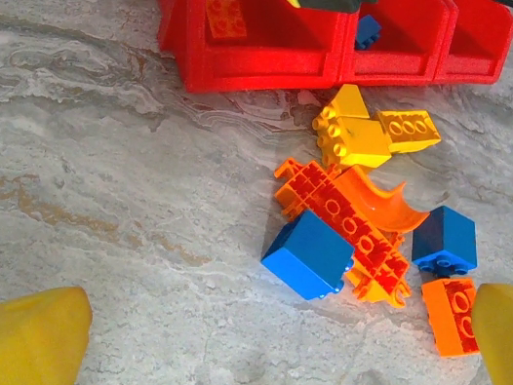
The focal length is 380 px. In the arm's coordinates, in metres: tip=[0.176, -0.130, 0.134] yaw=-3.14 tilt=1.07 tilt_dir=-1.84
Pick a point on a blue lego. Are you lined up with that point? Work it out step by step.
Blue lego: at (309, 255)
Spot straight below the gripper: (169, 354)
Gap right in the picture: about 0.064 m
Gap up in the picture: about 0.050 m
Picture right, in the arm's axes = (cos(yaw), sin(yaw)) = (cos(-3.14), sin(-3.14)) = (-1.000, -0.002)
Picture up, in the arm's axes = (-sin(yaw), cos(yaw)) = (0.002, -1.000)
Move = gap right * picture right + gap up * picture up = 0.064 * (-1.000, -0.002) + 0.050 * (0.002, -1.000) = (-0.064, -0.050) m
Goal = tip + move = (0.176, -0.130) + (-0.064, -0.050) = (0.112, -0.180) m
Distance to move = sqrt((-0.064)^2 + (-0.050)^2) = 0.081 m
Lined up (within 0.02 m)? 0.081 >= 0.02, so no
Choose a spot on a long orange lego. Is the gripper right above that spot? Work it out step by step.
Long orange lego: at (448, 297)
Spot straight below the gripper: (169, 354)
Gap right in the picture: about 0.182 m
Gap up in the picture: about 0.042 m
Picture right, in the arm's axes = (cos(yaw), sin(yaw)) = (cos(-3.14), sin(-3.14)) = (-1.000, -0.002)
Picture up, in the arm's axes = (-sin(yaw), cos(yaw)) = (0.002, -1.000)
Move = gap right * picture right + gap up * picture up = 0.182 * (-1.000, -0.002) + 0.042 * (0.002, -1.000) = (-0.182, -0.042) m
Goal = tip + move = (0.176, -0.130) + (-0.182, -0.042) = (-0.006, -0.172) m
Distance to move = sqrt((-0.182)^2 + (-0.042)^2) = 0.187 m
Lined up (within 0.02 m)? 0.187 >= 0.02, so no
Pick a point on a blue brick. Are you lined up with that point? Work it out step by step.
Blue brick: at (368, 34)
Spot straight below the gripper: (169, 354)
Gap right in the picture: about 0.131 m
Gap up in the picture: about 0.262 m
Picture right, in the arm's axes = (cos(yaw), sin(yaw)) = (cos(-3.14), sin(-3.14)) = (-1.000, -0.002)
Picture up, in the arm's axes = (-sin(yaw), cos(yaw)) = (0.002, -1.000)
Move = gap right * picture right + gap up * picture up = 0.131 * (-1.000, -0.002) + 0.262 * (0.002, -1.000) = (-0.130, -0.262) m
Goal = tip + move = (0.176, -0.130) + (-0.130, -0.262) = (0.046, -0.392) m
Distance to move = sqrt((-0.130)^2 + (-0.262)^2) = 0.292 m
Lined up (within 0.02 m)? 0.292 >= 0.02, so no
